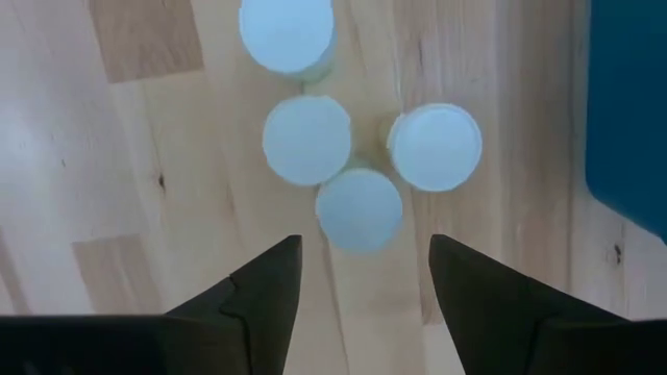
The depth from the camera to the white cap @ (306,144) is 100 mm.
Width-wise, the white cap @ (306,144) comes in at 26 mm.
